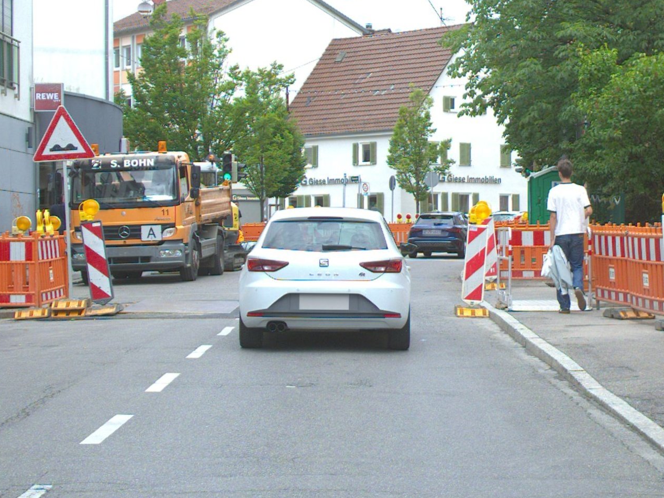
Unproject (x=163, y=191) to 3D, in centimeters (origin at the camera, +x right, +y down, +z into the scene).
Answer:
(-338, -115, 3611)

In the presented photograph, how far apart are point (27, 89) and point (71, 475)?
33652 mm

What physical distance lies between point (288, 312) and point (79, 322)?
21.1ft

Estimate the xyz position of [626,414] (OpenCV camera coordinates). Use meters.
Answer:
(2.15, 1.20, 13.09)

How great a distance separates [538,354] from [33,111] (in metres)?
26.9

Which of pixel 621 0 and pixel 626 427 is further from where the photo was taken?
pixel 621 0

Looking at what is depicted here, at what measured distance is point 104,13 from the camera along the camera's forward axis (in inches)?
2326

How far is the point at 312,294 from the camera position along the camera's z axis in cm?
1713

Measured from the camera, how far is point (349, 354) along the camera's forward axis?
17532mm

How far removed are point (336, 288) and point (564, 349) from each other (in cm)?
237

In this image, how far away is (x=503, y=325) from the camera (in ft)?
74.8

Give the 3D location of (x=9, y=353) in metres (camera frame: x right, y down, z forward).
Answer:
(-3.23, 1.04, 18.09)

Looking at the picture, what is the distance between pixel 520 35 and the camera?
35.3 meters

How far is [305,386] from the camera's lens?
48.2ft

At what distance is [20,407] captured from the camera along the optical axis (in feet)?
43.4

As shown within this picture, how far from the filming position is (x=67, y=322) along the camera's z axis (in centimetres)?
2293

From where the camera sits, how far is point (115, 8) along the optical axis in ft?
195

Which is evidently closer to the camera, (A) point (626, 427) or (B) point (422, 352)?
(A) point (626, 427)

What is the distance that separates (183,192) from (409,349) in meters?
18.6

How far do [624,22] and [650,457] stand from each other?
84.0 feet

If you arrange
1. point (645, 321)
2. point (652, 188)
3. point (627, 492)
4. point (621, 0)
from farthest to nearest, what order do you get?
1. point (621, 0)
2. point (652, 188)
3. point (645, 321)
4. point (627, 492)

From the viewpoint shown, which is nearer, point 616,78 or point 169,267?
point 616,78

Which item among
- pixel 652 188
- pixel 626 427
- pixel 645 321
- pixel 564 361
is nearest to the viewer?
pixel 626 427
